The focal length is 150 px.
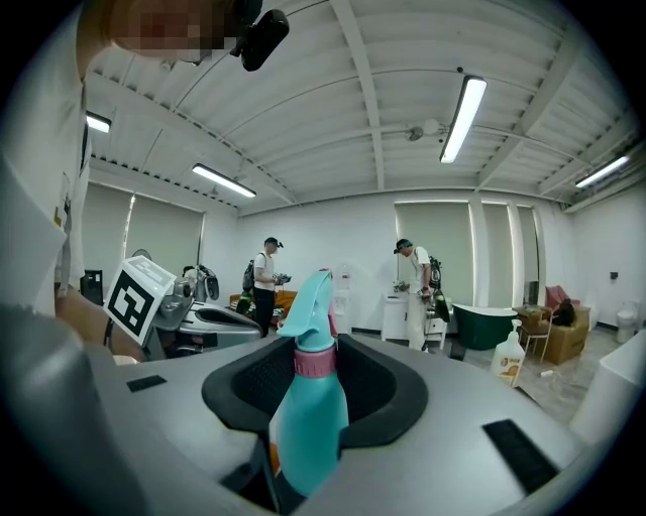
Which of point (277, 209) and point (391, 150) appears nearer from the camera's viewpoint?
point (391, 150)

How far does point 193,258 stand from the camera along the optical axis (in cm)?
292.3

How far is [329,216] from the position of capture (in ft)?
9.812

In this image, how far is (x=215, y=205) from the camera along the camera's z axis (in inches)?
125.83

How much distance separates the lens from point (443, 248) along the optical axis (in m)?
2.293

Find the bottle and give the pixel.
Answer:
[308,404]

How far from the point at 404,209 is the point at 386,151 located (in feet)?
3.830

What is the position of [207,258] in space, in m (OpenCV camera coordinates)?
(-2.695, 0.011, 3.099)

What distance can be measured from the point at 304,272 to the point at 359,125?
8.569ft

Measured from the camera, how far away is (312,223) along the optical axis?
10.207 ft

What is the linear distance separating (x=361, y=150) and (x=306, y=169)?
0.937 metres

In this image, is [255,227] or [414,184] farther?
[255,227]

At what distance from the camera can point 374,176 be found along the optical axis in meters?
2.407

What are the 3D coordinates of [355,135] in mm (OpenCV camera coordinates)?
(363, -1326, 1370)

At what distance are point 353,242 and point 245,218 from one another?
9.701 feet

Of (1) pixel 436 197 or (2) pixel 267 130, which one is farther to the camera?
(1) pixel 436 197

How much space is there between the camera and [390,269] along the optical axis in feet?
8.324

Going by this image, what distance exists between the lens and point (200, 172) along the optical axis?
1.549 metres
